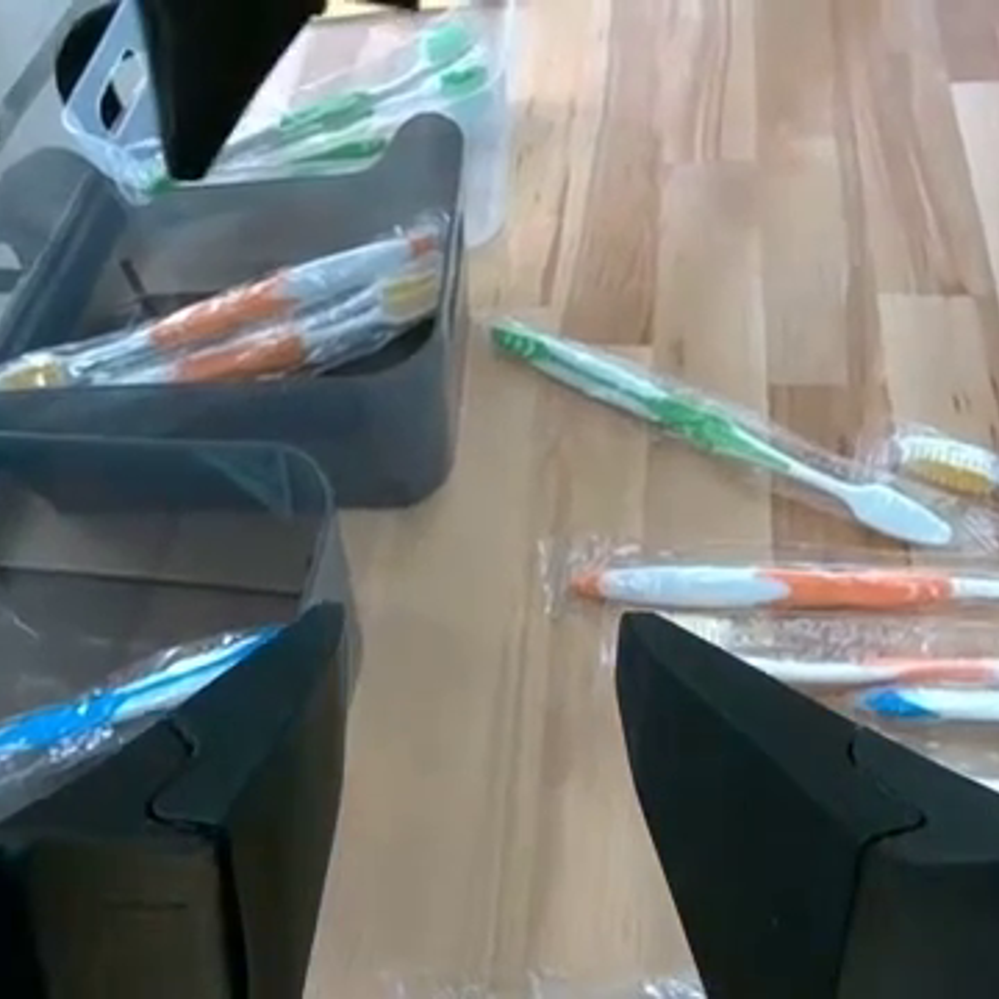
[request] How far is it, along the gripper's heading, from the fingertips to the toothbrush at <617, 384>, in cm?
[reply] 26.7 cm forward.
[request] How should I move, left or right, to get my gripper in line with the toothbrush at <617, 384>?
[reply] For the toothbrush at <617, 384>, it's right.
